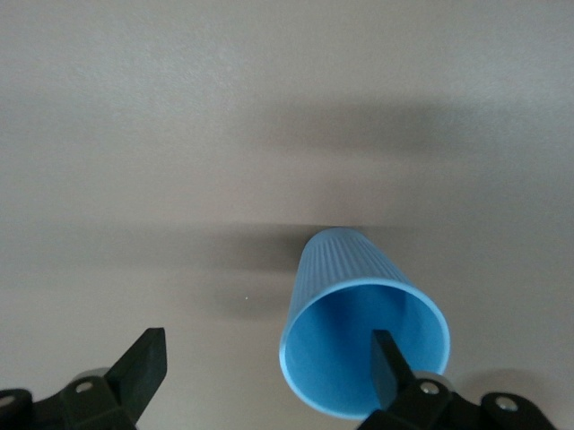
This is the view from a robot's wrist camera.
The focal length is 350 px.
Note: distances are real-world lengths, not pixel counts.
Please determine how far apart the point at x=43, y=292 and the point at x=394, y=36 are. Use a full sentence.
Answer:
Measured in 3D, the distance from the point at x=43, y=292 to the point at x=394, y=36 is 32 cm.
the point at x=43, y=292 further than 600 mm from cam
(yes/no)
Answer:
no
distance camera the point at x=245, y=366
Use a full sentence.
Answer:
From the lens, the point at x=245, y=366 is about 30 cm away.
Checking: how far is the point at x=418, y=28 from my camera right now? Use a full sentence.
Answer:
From the lens, the point at x=418, y=28 is about 22 cm away.
